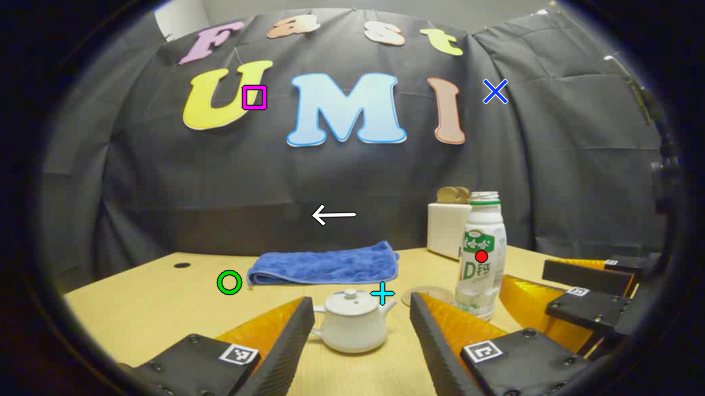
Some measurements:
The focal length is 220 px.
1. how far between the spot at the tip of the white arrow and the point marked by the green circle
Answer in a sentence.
A straight line from the spot at the tip of the white arrow to the point marked by the green circle would be 14.0 in long.
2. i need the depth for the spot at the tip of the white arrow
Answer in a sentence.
The distance between the lens and the spot at the tip of the white arrow is 27.0 in.
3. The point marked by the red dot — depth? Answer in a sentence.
From the viewpoint of this photo, the point marked by the red dot is 8.7 in away.
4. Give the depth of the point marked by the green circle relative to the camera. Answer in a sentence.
The distance between the lens and the point marked by the green circle is 16.6 in.
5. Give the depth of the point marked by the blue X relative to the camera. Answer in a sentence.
Relative to the camera, the point marked by the blue X sits at a depth of 26.4 in.
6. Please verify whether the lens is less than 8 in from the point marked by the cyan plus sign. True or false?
false
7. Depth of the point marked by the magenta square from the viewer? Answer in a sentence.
Seen from the camera, the point marked by the magenta square lies at a depth of 25.1 in.
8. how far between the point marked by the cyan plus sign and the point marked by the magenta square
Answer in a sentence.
Measured point to point, the point marked by the cyan plus sign and the point marked by the magenta square are 30.9 in apart.
